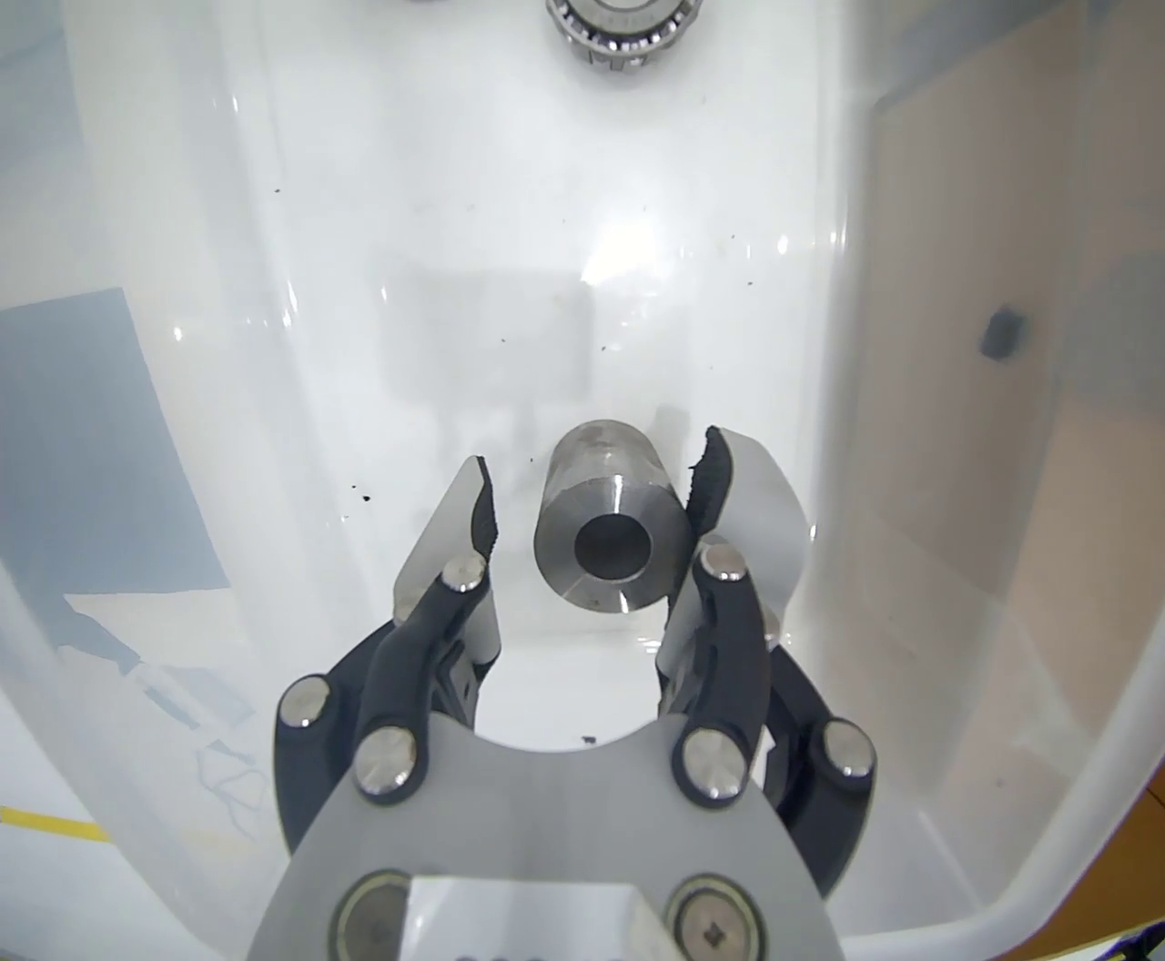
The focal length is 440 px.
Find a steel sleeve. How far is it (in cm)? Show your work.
Pixel: (609, 528)
Endpoints: (542, 503), (691, 533)
Size in the image = sqrt((691 - 542)**2 + (533 - 503)**2) = 152 px
True size ~ 3.5 cm
Distance = focal length * true size / size in the image = 440 * 3.5 / 152 = 10.1 cm
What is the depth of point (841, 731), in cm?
6.6
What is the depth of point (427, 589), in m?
0.085
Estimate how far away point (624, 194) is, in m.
0.119
